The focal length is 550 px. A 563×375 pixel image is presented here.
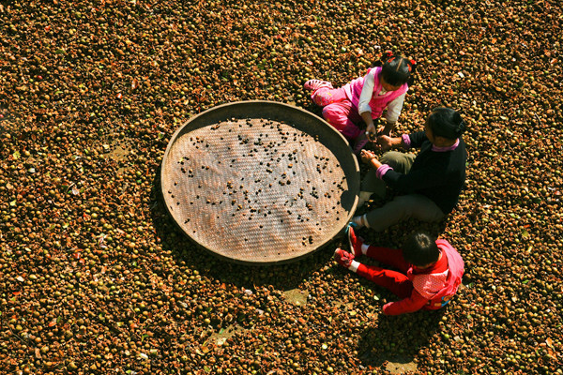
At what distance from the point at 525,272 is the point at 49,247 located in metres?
4.38

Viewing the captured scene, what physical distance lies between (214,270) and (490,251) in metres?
2.62

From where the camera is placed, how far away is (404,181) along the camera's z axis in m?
4.93

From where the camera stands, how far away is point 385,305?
16.0 ft

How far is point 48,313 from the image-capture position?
15.2ft

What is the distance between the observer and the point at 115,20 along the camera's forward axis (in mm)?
5898

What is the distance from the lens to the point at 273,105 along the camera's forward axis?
18.1 ft

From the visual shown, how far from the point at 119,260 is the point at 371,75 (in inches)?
112

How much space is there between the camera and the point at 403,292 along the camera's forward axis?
4.95 metres

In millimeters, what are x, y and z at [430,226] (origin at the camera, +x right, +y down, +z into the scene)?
(1443, 378, 5352)

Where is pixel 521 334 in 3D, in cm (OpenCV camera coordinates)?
(216, 132, 497)

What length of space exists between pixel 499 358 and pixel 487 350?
121 millimetres

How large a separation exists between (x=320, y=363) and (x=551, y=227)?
266cm

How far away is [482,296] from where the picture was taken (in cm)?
510

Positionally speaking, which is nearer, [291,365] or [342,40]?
[291,365]

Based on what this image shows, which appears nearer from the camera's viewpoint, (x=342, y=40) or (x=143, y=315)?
(x=143, y=315)

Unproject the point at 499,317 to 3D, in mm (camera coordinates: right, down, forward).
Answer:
(1984, 1182, 5016)

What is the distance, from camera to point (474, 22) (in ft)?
21.0

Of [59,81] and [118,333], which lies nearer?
[118,333]

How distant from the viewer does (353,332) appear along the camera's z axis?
486 centimetres

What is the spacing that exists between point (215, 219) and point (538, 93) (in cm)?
382
